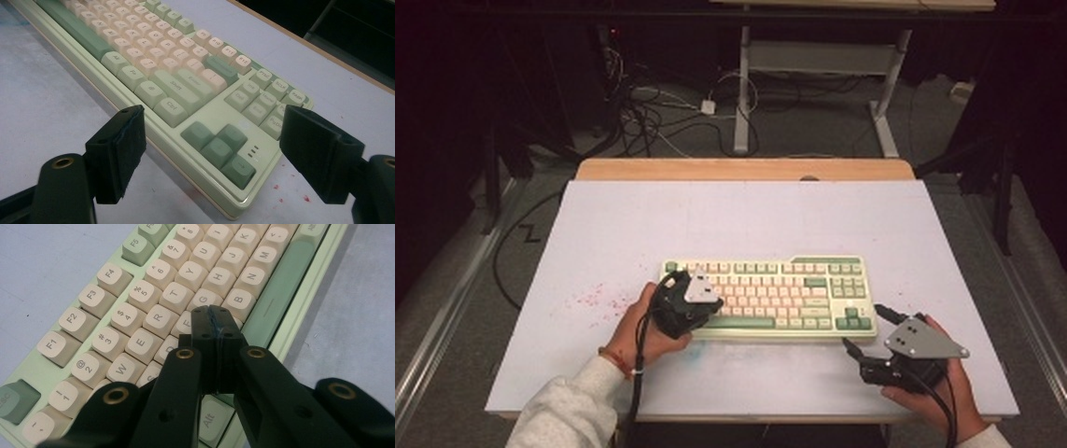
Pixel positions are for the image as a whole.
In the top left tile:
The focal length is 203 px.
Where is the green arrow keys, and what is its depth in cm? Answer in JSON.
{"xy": [219, 147], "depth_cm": 14.2}
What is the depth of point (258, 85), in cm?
20.6
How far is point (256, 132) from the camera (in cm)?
16.7
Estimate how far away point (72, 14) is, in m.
0.208
